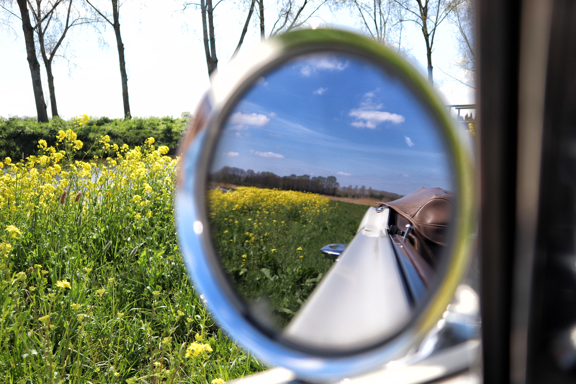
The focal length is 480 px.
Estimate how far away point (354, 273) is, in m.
0.186
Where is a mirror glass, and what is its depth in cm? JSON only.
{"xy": [330, 202], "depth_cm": 18.0}
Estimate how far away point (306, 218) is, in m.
0.195
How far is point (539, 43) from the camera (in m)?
0.156
